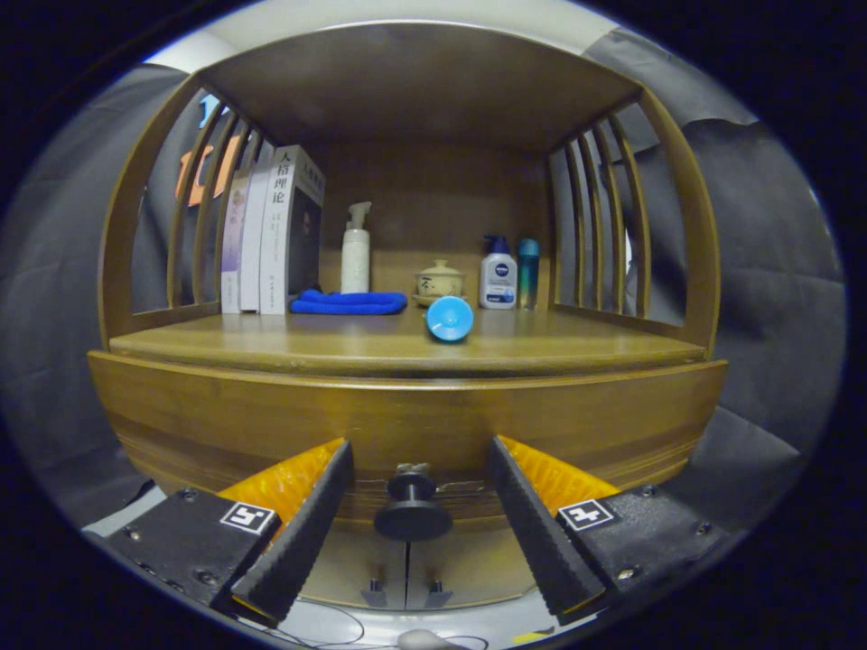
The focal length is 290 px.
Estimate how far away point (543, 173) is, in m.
0.455
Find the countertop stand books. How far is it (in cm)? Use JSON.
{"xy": [271, 235], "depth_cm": 31.4}
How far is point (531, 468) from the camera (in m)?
0.105
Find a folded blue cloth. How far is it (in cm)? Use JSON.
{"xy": [349, 302], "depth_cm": 35.1}
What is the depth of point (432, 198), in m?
0.467
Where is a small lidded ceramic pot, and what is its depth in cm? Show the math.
Position in the image: (439, 281)
Opposite edges: (415, 288), (461, 274)
Size in pixels = √((461 − 415)² + (288 − 274)²) = 48 px
Physical size ≈ 7.2 cm
Distance = focal length × physical size ÷ size in pixels = 290 × 7.2 ÷ 48 = 43.5 cm
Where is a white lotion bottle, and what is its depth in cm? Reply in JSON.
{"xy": [498, 273], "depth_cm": 45.6}
